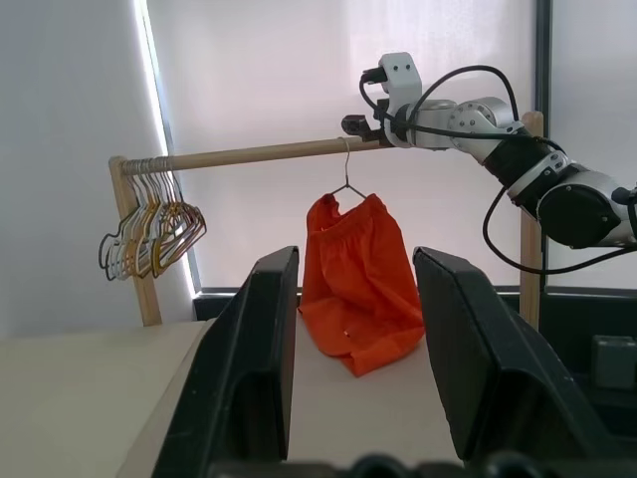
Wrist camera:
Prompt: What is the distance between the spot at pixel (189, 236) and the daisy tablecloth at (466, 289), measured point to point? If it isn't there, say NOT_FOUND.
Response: NOT_FOUND

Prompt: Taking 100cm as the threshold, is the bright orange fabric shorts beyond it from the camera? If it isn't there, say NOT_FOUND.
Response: nope

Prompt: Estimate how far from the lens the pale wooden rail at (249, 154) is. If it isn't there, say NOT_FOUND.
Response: 77.8cm from the camera.

